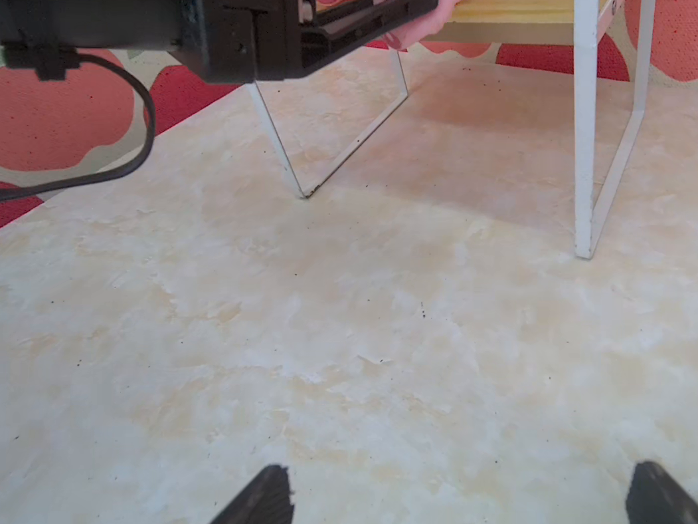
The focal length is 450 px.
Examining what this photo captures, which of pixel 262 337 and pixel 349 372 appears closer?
pixel 349 372

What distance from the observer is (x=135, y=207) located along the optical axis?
56.3 centimetres

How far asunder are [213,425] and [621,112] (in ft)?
1.450

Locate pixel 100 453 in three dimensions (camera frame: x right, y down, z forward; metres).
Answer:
(-0.152, 0.114, 0.344)

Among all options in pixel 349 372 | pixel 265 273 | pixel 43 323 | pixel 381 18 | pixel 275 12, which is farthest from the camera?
pixel 43 323

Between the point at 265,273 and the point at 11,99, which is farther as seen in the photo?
the point at 11,99

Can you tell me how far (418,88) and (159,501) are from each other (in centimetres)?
47.4

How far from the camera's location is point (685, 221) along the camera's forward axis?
0.291 metres

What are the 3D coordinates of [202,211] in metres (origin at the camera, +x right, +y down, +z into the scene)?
(-0.145, -0.052, 0.517)

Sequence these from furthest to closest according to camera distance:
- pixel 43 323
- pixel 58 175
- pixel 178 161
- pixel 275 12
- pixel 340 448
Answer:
pixel 58 175 → pixel 178 161 → pixel 43 323 → pixel 340 448 → pixel 275 12

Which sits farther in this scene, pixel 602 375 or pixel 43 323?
pixel 43 323

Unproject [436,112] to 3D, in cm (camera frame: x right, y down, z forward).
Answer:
(10.5, -16.7, 51.2)

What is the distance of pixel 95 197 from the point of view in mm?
608

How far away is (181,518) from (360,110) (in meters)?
0.434

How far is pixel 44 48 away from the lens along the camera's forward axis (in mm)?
148

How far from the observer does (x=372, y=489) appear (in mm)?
258

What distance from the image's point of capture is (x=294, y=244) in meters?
0.428

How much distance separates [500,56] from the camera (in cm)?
55.9

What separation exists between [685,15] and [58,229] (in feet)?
2.304

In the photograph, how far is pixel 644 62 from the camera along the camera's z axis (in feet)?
1.165

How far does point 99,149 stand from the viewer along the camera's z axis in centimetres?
71.6

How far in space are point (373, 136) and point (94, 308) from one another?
0.303 m

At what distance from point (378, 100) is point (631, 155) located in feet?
1.071
